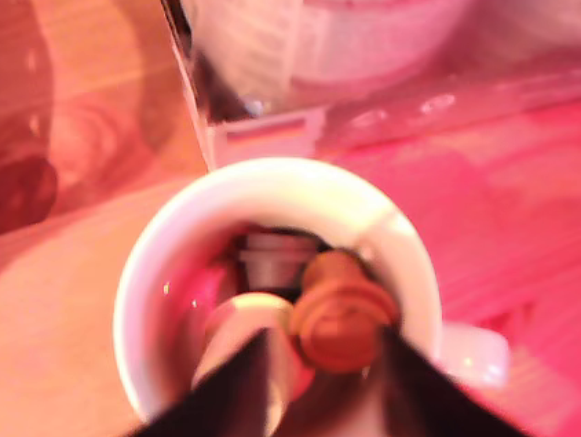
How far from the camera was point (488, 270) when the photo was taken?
24.5 cm

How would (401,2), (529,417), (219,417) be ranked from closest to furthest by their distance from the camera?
1. (219,417)
2. (401,2)
3. (529,417)

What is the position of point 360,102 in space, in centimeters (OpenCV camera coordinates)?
(2.3, -3.8, 20.4)

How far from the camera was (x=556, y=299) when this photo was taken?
0.802 ft

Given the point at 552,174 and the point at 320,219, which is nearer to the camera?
the point at 320,219

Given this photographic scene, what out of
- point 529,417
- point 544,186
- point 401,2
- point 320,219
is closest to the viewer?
point 401,2

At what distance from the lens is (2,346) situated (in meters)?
0.224

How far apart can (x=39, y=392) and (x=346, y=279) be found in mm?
121

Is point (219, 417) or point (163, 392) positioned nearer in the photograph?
point (219, 417)

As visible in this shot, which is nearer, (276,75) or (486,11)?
(276,75)

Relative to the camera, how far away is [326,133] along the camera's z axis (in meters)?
0.220

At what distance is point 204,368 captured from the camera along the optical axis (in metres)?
0.164

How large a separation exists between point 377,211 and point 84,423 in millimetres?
132

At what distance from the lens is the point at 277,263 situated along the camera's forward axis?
19.7cm

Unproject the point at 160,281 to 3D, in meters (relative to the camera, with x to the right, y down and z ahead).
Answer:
(-0.036, 0.017, 0.170)

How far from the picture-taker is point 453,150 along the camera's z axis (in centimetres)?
25.6

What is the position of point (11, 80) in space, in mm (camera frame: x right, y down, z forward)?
(-110, -55, 247)

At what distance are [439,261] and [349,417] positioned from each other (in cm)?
10.0

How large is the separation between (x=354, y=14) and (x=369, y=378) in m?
0.095

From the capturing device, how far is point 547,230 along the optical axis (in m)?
0.251

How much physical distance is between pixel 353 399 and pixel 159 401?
5.1 centimetres

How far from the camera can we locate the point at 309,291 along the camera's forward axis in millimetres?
179

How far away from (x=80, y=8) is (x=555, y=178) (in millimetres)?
209
